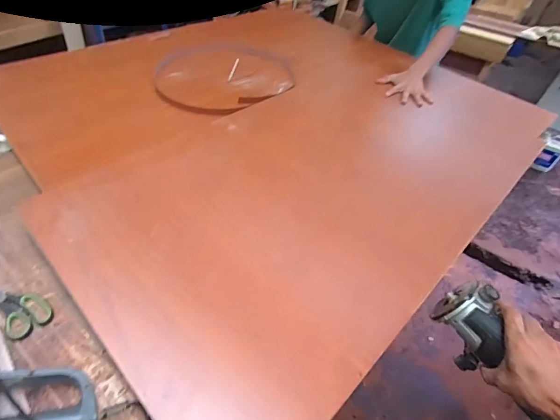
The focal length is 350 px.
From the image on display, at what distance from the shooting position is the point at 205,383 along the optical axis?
1.518 feet

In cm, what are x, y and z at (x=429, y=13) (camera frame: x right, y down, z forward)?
(57.2, -76.2, 141.4)

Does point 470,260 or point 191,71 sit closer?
point 191,71

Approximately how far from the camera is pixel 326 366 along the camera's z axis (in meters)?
0.510

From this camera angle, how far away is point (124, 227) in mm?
610

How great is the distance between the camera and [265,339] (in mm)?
532

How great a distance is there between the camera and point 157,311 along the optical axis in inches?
20.29

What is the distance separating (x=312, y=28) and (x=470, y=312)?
1.529 m

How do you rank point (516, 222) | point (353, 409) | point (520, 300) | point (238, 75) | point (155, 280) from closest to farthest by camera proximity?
point (155, 280) < point (238, 75) < point (353, 409) < point (520, 300) < point (516, 222)

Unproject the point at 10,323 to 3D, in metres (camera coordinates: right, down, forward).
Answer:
(-0.439, 0.184, 0.518)

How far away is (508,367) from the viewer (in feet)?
1.585

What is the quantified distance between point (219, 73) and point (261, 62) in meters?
0.167

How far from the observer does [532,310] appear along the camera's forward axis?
1786 millimetres

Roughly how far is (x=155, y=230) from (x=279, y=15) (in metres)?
1.419

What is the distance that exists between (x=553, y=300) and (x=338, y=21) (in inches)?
82.37

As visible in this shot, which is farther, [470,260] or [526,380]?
[470,260]

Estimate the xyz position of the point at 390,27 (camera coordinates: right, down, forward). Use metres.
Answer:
(0.482, -0.813, 1.606)

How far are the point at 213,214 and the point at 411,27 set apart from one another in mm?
1321

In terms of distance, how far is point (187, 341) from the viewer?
496 mm

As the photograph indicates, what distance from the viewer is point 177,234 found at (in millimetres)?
626

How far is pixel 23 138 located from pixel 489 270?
2.092m

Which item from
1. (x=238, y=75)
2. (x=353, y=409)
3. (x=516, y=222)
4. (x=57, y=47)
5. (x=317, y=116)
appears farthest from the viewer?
(x=516, y=222)

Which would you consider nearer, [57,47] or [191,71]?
[191,71]
